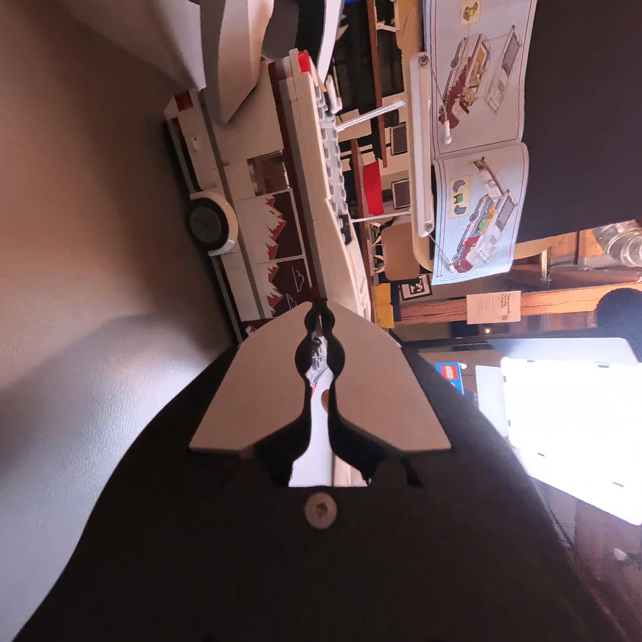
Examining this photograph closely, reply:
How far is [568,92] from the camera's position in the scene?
35.2cm

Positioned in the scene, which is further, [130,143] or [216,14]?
[130,143]

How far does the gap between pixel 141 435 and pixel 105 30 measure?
0.158 meters

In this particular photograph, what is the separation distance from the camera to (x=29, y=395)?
0.078 meters

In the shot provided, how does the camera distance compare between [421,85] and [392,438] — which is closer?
[392,438]

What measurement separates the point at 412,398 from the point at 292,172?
0.370 feet

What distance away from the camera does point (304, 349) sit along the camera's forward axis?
0.321 feet

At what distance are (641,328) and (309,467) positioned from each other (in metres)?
1.702

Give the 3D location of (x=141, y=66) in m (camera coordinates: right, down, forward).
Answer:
(-0.083, -0.118, 0.125)

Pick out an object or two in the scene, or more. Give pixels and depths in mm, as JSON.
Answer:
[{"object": "instruction booklet", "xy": [479, 139], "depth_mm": 358}]

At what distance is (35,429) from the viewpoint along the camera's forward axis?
0.078 metres

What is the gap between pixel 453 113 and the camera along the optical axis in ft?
1.139

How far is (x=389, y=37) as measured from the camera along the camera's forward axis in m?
1.756

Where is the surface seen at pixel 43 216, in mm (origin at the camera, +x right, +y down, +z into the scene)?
(-87, -33, 85)

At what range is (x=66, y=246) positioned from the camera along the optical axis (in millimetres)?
90

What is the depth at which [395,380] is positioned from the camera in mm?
82

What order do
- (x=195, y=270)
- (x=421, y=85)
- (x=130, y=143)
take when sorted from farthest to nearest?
(x=421, y=85)
(x=195, y=270)
(x=130, y=143)

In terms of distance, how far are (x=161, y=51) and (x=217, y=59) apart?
0.068 m
